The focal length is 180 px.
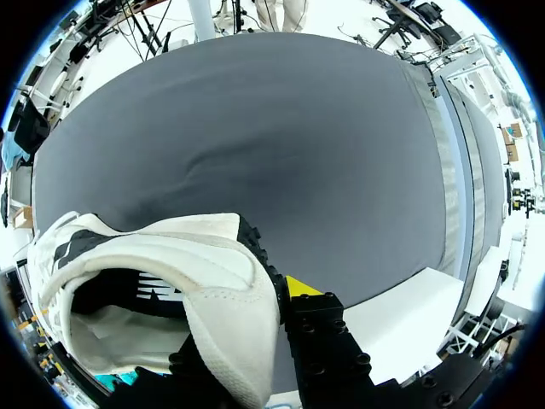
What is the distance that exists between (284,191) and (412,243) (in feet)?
1.12

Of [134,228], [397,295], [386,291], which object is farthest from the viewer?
[386,291]

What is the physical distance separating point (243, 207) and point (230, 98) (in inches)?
8.00

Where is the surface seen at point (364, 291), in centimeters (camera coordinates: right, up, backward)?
(19.9, -18.6, -31.9)

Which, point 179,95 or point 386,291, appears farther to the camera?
point 386,291

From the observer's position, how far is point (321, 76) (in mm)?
307

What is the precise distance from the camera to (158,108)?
271 millimetres

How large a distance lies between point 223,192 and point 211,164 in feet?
0.17

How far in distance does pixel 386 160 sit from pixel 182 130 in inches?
16.28

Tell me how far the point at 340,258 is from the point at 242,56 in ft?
1.51

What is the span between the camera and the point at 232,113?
28.8 cm

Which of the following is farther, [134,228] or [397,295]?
[397,295]

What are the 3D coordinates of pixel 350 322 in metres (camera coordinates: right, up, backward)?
(0.150, -0.225, -0.268)

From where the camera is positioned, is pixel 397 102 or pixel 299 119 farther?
pixel 397 102

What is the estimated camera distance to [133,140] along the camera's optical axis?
26.7cm

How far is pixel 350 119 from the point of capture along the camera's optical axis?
313 millimetres

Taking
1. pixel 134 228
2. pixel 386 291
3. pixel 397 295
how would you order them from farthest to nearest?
pixel 386 291
pixel 397 295
pixel 134 228

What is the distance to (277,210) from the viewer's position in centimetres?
29.8

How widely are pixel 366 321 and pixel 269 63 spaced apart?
0.55m

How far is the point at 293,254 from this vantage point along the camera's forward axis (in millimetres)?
301

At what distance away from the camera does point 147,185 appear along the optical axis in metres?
0.27

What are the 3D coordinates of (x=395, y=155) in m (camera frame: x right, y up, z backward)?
(0.276, 0.111, -0.327)

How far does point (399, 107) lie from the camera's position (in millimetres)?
331
